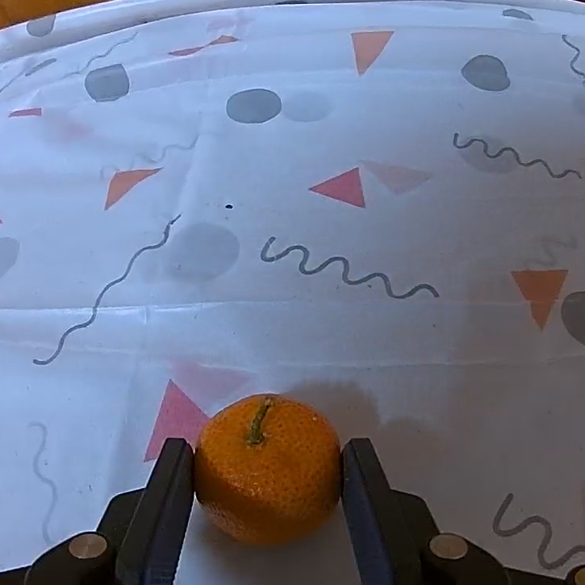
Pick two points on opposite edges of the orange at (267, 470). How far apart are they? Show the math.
Real size ≈ 3.7 cm
Edges: (267, 394), (267, 544)
Size in the image = 544 − 394 = 150 px
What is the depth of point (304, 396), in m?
0.15
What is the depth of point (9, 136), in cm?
26.9
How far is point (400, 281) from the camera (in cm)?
17.7
